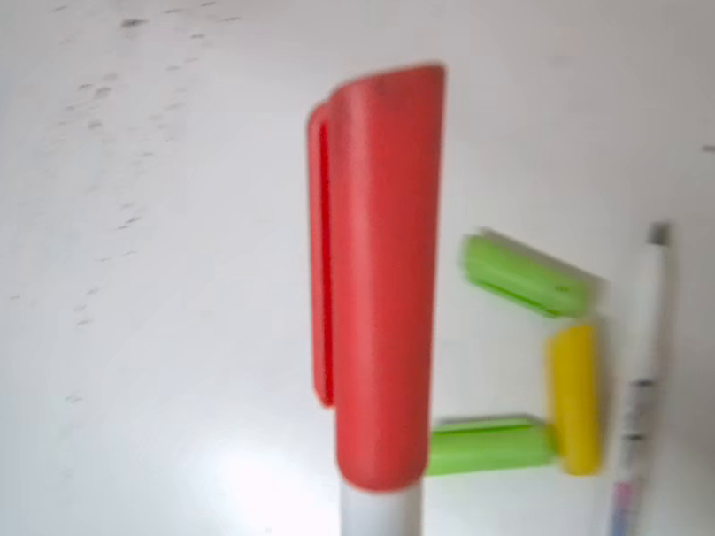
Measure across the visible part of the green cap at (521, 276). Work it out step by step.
Actual size ≈ 4.2 cm
Edge pixels: (462, 250), (589, 306)
Apparent size = √((589 - 462)² + (306 - 250)²) = 139 px
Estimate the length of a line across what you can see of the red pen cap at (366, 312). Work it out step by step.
Actual size ≈ 4.0 cm
Edge pixels: (359, 486), (377, 75)
Apparent size = √((377 - 359)² + (486 - 75)²) = 411 px
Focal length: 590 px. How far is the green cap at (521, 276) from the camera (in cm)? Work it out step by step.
Distance = focal length × actual size / apparent size = 590 × 4.2 / 139 = 17.8 cm
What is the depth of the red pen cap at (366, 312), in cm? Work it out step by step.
Distance = focal length × actual size / apparent size = 590 × 4.0 / 411 = 5.7 cm
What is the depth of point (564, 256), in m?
0.193
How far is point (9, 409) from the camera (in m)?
0.259
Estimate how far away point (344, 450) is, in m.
0.066
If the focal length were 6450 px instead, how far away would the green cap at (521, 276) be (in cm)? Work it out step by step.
Distance = focal length × actual size / apparent size = 6450 × 4.2 / 139 = 194.9 cm
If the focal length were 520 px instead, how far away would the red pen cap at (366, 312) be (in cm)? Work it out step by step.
Distance = focal length × actual size / apparent size = 520 × 4.0 / 411 = 5.1 cm
